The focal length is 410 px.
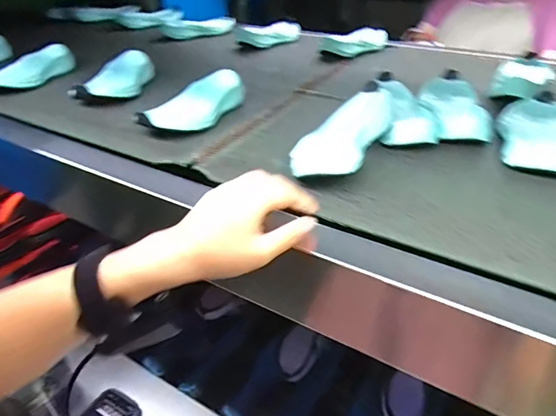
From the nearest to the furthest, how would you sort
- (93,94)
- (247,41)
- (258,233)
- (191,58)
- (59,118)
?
(258,233) → (93,94) → (59,118) → (247,41) → (191,58)

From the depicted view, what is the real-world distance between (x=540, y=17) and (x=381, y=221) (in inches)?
40.55

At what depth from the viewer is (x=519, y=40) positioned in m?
1.32

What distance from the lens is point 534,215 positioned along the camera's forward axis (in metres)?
0.41

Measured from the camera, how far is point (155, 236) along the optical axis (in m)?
0.32

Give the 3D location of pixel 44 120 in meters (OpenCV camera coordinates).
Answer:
(-0.392, -0.148, 0.688)

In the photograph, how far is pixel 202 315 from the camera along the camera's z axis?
0.81m

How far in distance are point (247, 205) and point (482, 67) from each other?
0.65 m

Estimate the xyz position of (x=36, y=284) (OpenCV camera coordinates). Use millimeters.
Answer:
(-179, 57, 303)

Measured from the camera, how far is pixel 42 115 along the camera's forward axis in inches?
26.77

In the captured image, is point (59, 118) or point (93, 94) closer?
point (93, 94)

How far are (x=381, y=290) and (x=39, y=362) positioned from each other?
54.8 cm

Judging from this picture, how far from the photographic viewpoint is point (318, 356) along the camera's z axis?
76.7 centimetres

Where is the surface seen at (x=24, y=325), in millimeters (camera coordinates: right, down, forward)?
(-178, 83, 287)

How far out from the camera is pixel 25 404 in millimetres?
651

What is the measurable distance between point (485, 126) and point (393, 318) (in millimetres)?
372

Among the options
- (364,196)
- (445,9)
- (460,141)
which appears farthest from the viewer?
(445,9)

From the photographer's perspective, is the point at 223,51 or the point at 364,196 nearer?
the point at 364,196

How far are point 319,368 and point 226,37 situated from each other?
852 mm

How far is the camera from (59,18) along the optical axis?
3.020 ft

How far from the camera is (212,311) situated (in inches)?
32.04

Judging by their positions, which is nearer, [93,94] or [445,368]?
[93,94]

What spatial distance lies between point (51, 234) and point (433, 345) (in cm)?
99.6
